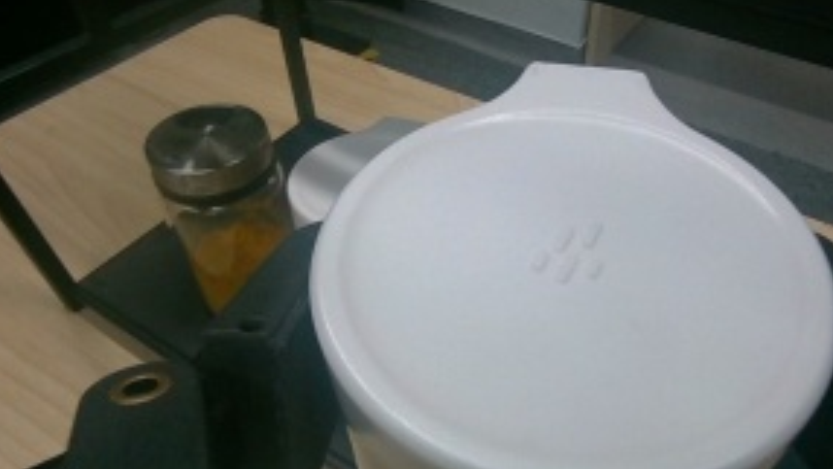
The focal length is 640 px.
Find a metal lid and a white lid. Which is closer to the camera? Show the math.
Metal lid: at (208, 147), depth ≈ 30.6 cm
White lid: at (575, 310), depth ≈ 6.8 cm
Compare the depths: 6.8 < 30.6
Closer to the camera: white lid
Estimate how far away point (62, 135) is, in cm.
54.2
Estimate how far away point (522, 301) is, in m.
0.069
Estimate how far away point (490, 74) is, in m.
1.787
